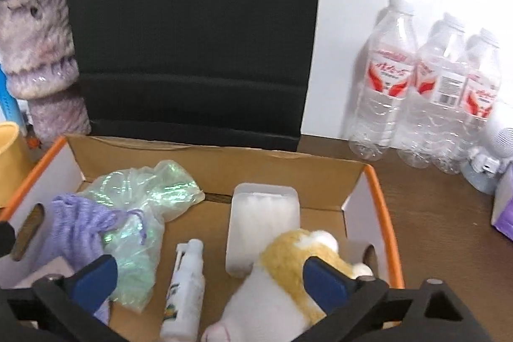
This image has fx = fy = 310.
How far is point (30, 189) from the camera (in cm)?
26.9
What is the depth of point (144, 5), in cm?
25.6
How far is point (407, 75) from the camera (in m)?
0.301
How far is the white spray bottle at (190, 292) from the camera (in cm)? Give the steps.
True size ~ 2.9 cm
Edges: (168, 289), (204, 294)
Size in the image = sqrt((204 - 168)**2 + (294 - 289)**2) = 36 px
Depth = focal length * true size / size in the image = 310 * 2.9 / 36 = 25.0 cm
